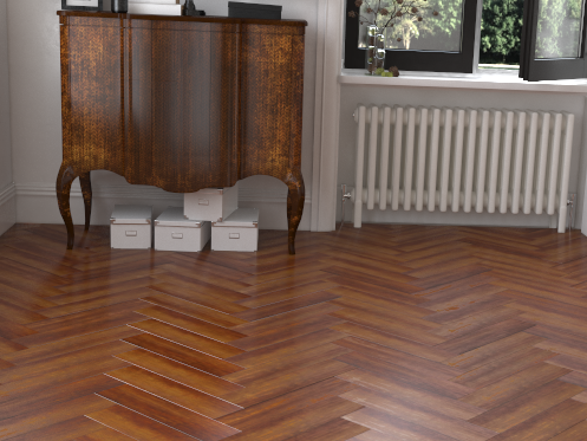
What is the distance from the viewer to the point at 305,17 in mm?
5895

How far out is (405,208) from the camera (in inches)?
246

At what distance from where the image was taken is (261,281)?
16.4 ft

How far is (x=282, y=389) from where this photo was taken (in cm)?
361

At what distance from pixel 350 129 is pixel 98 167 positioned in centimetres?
169

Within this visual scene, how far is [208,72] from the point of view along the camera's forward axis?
5.26 meters

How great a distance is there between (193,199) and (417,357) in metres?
1.96

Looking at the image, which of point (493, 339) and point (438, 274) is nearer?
point (493, 339)

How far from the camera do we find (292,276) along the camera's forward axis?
511 centimetres

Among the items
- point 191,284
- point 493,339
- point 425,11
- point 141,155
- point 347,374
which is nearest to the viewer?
point 347,374

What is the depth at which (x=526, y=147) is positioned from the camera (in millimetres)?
6304

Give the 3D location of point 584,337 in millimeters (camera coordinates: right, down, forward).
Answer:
(1205, 485, 4259)

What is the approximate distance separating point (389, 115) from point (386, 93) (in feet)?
0.93

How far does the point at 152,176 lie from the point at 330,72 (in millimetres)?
1240

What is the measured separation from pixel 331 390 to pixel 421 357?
1.67 feet

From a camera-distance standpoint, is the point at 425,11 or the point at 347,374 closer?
the point at 347,374

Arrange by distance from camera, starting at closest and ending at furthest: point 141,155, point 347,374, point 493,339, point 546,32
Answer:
point 347,374 → point 493,339 → point 141,155 → point 546,32

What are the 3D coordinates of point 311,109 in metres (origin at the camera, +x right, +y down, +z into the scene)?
(0.10, -0.63, 6.00)

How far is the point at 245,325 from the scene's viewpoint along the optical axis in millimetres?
4314

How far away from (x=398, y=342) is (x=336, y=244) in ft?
5.61

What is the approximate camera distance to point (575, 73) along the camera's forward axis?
240 inches

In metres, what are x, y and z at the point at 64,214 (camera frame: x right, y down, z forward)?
(-1.16, -0.03, 5.45)

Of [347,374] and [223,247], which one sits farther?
[223,247]
